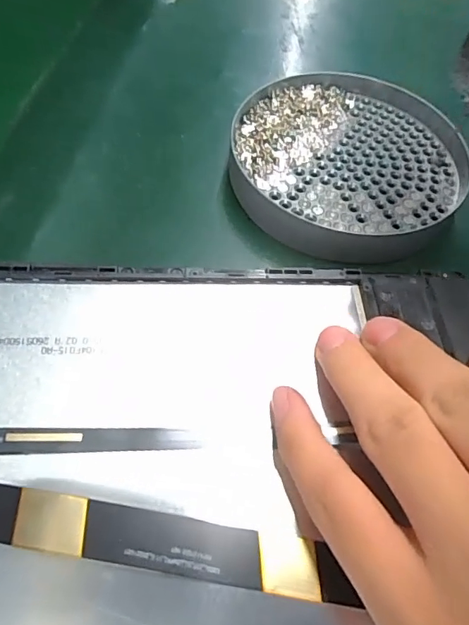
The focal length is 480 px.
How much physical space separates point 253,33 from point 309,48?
0.125 ft

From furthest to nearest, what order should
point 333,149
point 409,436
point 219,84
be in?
point 219,84 > point 333,149 > point 409,436

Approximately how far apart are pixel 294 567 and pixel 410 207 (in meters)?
0.160

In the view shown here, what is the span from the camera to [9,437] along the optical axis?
0.137 meters

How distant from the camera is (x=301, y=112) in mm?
245

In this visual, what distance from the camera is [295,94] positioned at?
24.9cm

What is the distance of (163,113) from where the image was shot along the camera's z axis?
25.9cm

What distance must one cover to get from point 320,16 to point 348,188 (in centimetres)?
17.9

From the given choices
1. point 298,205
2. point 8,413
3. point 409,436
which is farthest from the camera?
point 298,205

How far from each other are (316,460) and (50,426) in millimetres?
76

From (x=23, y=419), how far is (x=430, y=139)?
0.750 feet

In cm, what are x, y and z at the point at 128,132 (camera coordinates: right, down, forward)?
(-5.6, -9.6, 24.6)

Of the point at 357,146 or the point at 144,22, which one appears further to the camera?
the point at 144,22

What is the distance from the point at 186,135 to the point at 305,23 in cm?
14.4

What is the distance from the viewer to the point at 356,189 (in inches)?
8.82

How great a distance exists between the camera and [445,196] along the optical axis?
0.225m

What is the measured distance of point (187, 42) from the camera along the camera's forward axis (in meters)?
0.292

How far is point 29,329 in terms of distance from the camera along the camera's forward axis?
0.157 meters

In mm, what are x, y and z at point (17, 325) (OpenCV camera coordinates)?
(-71, 4, 157)

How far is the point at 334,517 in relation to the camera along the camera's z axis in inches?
4.67

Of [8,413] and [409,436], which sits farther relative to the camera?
[8,413]

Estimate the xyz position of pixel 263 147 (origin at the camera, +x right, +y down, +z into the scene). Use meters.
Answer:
(0.014, -0.081, 0.229)
